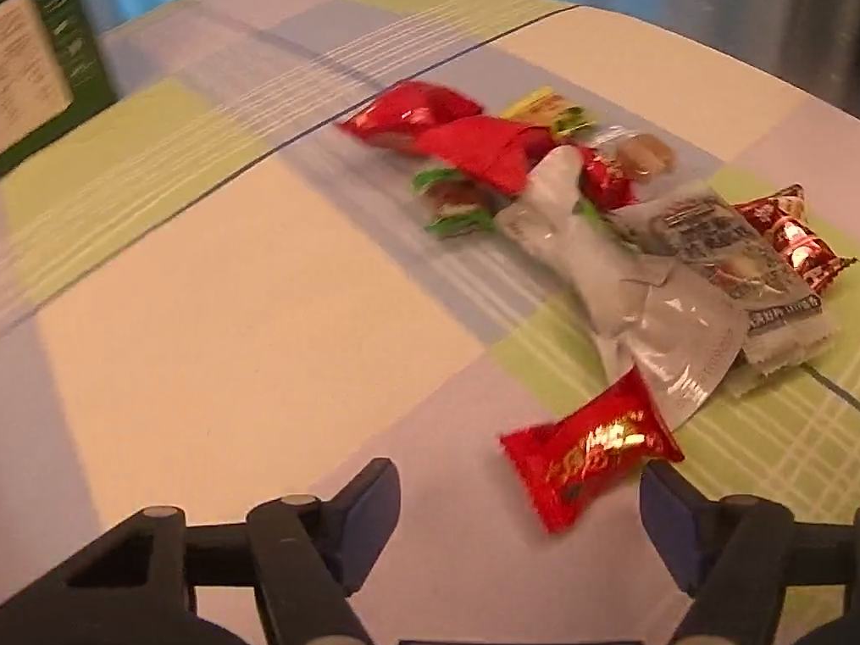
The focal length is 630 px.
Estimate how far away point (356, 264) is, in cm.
24.3
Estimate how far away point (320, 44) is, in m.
0.383
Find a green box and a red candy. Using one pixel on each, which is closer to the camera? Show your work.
Green box: at (3, 69), depth: about 28.5 cm
Red candy: at (568, 460), depth: about 16.9 cm
Comparison: 16.9 < 28.5
Closer: red candy
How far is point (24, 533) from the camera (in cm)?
16.5
